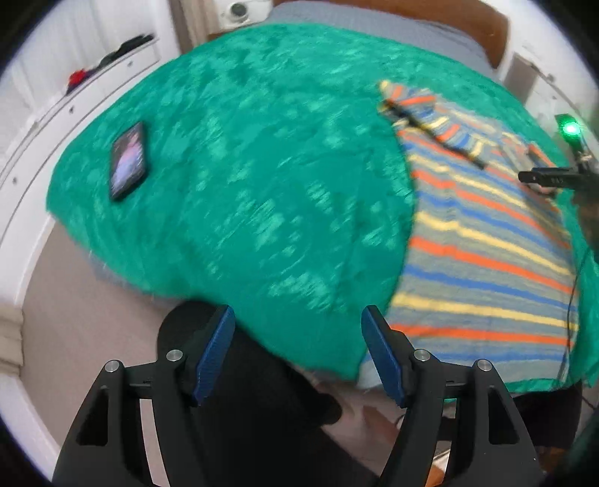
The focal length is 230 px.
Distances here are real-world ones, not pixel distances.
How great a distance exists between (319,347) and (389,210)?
0.435 feet

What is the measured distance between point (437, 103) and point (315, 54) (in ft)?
1.024

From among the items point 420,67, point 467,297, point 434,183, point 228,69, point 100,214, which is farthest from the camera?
point 420,67

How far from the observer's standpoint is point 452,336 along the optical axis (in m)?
0.150

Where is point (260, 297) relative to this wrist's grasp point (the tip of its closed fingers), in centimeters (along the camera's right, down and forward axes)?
(-2.9, 0.6, 5.1)

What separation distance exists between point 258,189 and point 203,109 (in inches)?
7.86

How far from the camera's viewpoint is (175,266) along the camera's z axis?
0.665ft

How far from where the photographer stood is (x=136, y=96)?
36.2cm

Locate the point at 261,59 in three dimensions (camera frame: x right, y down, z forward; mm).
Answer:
(-78, -426, 390)

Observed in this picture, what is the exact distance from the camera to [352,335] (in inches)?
6.55

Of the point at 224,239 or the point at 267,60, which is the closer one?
the point at 224,239

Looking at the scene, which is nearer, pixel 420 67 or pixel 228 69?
pixel 228 69

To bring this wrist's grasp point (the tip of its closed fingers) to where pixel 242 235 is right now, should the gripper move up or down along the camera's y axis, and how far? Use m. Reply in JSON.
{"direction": "up", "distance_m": 0.045}

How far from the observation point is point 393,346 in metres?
0.078

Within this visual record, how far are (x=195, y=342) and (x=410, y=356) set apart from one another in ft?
0.268

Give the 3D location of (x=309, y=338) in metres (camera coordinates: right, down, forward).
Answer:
(0.010, 0.071, 0.171)

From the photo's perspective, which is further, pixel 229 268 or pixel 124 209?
pixel 124 209

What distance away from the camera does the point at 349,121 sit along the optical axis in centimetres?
25.5

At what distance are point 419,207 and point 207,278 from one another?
0.204 metres

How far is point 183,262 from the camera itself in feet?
0.656

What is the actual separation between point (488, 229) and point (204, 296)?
29.4 cm

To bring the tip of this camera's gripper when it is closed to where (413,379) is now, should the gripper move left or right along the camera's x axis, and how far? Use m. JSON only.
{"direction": "right", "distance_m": 0.040}

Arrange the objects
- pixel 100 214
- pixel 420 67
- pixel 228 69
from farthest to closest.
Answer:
pixel 420 67 > pixel 228 69 > pixel 100 214

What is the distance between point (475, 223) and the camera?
18.3 cm

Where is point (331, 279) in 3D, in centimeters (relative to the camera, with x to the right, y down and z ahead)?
(2.7, 2.5, 17.8)

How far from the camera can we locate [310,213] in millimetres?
199

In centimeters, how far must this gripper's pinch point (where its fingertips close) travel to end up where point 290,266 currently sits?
5.6
